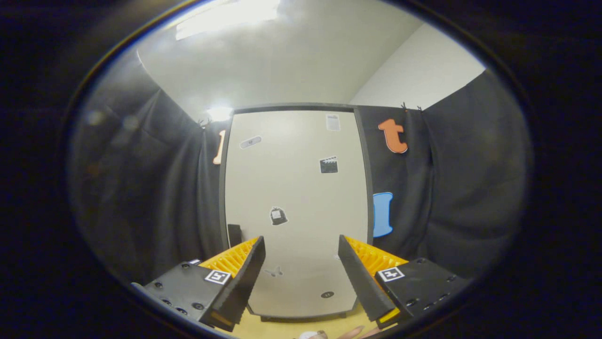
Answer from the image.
Check whether the distance from the camera to the door at (297, 207) exceeds 10 in. -> Yes
I need to know: is the point at (295, 261) over 6 in from the camera? -> Yes
Tell me the distance between the point at (268, 231) and the point at (383, 122). -> 42.3 in
Say which is more distant from the camera: the point at (303, 256) or the point at (244, 147). -> The point at (244, 147)
I want to know how far the point at (227, 239) is from the camera. -> 12.2 in
Measure how far the door at (297, 207) and the point at (227, 239) are from each other. -> 7.7 in
Which has more distance from the camera: the point at (337, 173) or the point at (383, 122)? -> The point at (383, 122)
Find the real distance, not the image one, between the point at (295, 261) and the point at (244, 147). -> 13.6 in
